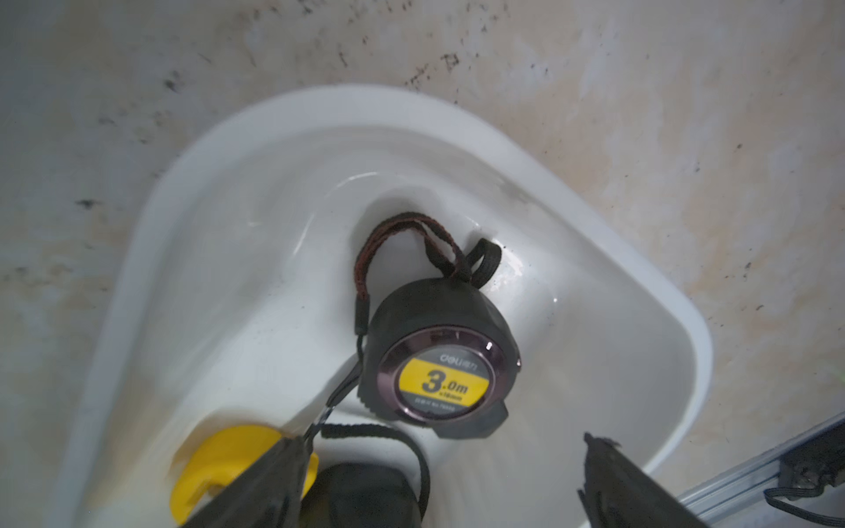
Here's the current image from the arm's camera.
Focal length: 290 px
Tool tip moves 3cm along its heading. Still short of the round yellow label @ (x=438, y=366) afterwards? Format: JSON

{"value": false}

